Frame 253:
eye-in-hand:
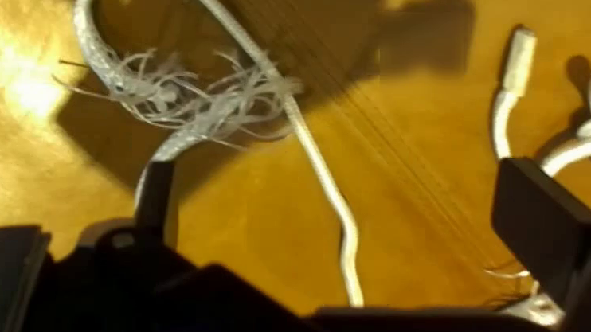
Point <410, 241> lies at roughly 0.297 m from the camera.
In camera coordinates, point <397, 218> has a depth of 0.291 m.
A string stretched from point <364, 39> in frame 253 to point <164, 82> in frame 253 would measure 0.088 m.
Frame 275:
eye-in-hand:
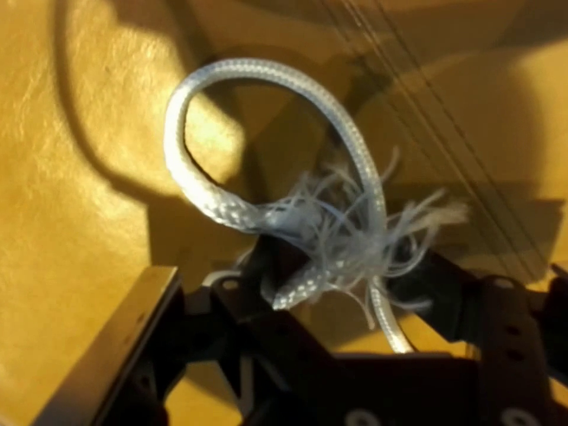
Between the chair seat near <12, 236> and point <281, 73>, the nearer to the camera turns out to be point <281, 73>.
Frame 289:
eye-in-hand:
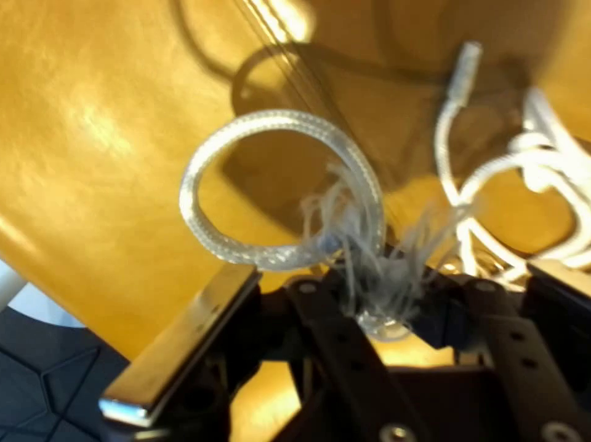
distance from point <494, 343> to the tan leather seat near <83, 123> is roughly 0.227 m
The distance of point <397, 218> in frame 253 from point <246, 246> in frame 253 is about 0.075 m.
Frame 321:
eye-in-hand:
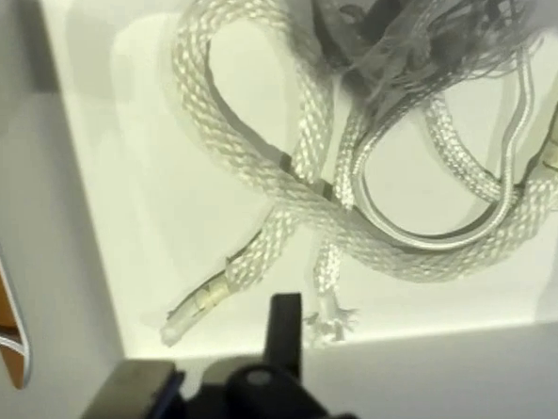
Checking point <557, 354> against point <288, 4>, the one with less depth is point <288, 4>.
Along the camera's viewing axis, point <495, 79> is 0.384 m out.
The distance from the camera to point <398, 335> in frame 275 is 0.162 m.
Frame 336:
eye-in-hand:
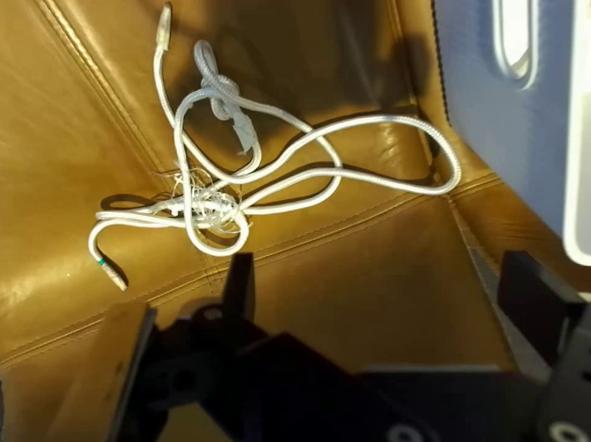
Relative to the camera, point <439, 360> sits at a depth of 0.278 m.
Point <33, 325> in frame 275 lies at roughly 0.175 m from the camera.
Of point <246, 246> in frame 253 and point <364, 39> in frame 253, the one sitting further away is point <246, 246> in frame 253.
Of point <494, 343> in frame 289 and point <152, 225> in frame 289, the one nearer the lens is point <494, 343> in frame 289.
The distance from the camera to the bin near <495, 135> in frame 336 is 0.265 m.
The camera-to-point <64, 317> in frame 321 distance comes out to 0.392 m.
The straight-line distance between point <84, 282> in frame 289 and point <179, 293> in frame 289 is 0.063 m.
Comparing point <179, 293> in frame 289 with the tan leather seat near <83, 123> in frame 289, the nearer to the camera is the tan leather seat near <83, 123> in frame 289.
